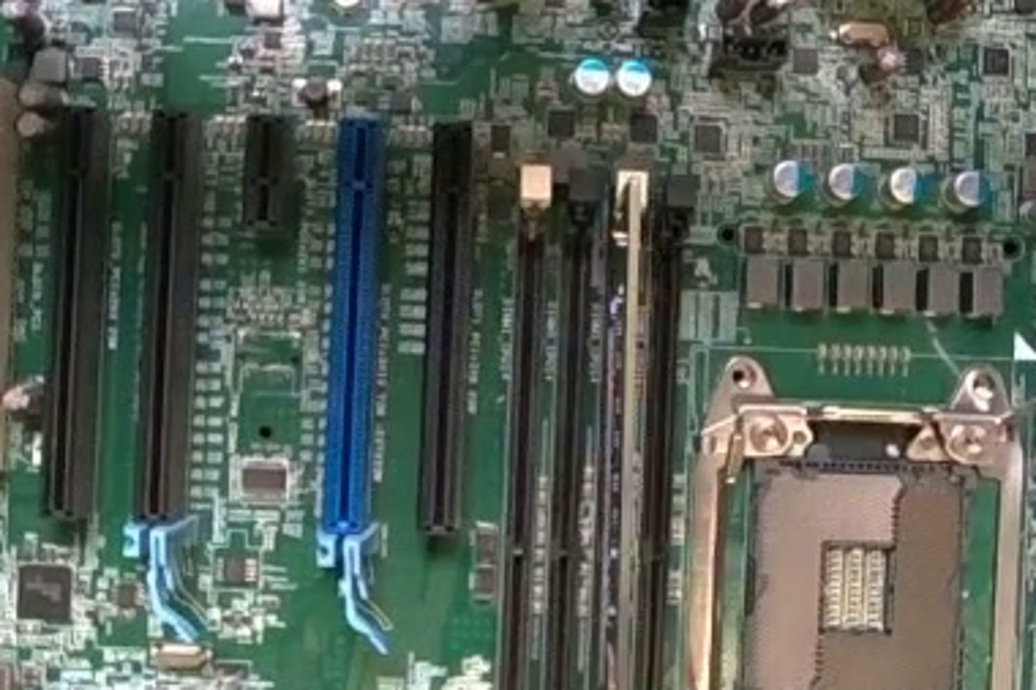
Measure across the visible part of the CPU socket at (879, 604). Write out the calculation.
Physical size ≈ 7.8 cm
Endpoints: (686, 597), (1018, 609)
Apparent size = √((1018 − 686)² + (609 − 597)²) = 332 px
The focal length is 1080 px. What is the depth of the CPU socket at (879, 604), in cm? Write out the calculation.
Depth = focal length × physical size ÷ apparent size = 1080 × 7.8 ÷ 332 = 25.4 cm
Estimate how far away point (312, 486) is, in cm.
24.2
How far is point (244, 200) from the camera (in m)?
0.235
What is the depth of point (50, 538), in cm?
23.9
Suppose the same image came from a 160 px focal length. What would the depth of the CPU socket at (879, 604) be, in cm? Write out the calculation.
Depth = focal length × physical size ÷ apparent size = 160 × 7.8 ÷ 332 = 3.8 cm
